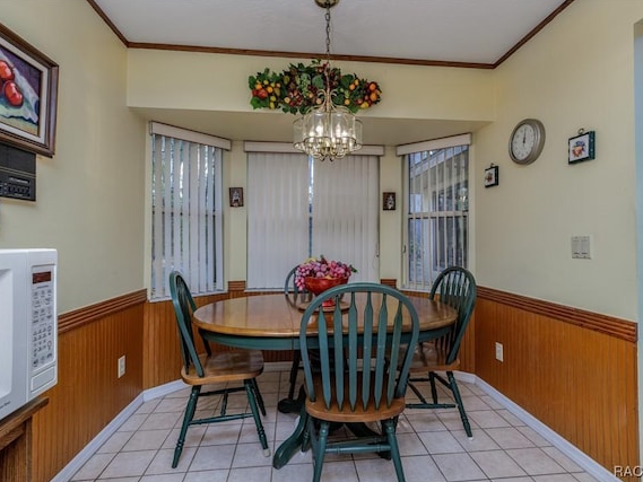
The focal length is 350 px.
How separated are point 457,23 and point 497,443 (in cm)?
252

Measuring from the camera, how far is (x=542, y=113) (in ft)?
6.84

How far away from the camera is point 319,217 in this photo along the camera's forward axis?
3260 mm

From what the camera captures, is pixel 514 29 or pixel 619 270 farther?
pixel 514 29

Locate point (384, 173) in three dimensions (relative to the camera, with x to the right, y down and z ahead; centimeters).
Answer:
(60, -64, 326)

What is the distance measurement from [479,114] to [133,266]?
276 centimetres

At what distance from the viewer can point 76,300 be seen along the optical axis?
6.00 feet

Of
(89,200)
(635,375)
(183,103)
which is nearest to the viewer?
(635,375)

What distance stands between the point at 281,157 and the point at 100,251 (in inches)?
66.6

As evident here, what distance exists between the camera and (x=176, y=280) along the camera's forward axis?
2.04 metres

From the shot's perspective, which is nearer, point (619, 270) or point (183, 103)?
point (619, 270)

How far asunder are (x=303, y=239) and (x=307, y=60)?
149 cm

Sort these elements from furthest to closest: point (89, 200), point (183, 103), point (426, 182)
point (426, 182) → point (183, 103) → point (89, 200)

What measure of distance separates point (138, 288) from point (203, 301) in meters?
0.55

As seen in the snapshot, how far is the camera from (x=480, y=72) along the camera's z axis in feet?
8.52

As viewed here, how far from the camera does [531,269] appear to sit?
214cm

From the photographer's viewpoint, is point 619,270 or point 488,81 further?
point 488,81

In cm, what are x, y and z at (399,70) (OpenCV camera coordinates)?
(58, -127, 256)

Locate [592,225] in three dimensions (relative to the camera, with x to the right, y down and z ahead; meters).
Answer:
(1.38, -0.08, 1.71)

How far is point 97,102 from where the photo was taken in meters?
2.05

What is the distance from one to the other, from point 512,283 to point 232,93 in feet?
7.73

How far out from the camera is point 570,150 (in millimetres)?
1835

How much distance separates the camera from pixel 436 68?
101 inches
